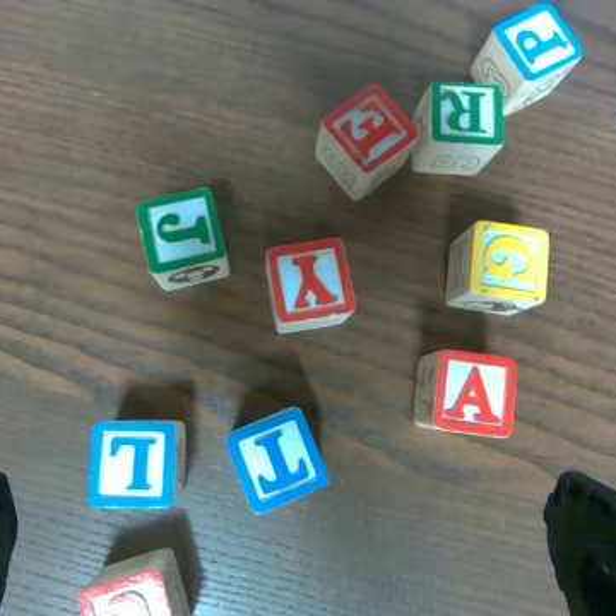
How wide must the gripper open to fit around the yellow block located at 509,276?
Answer: 30 mm
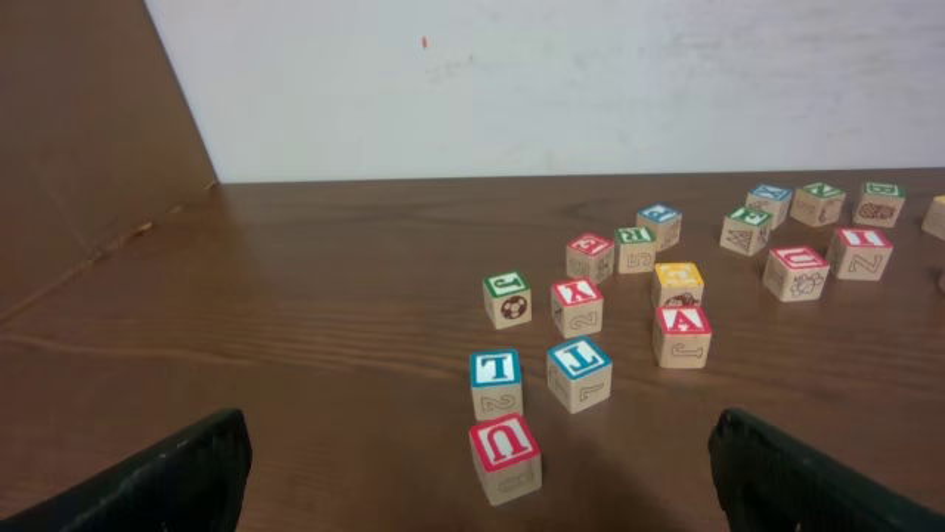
How wide must the gripper open to fit around the block located at 507,452?
Answer: 34 mm
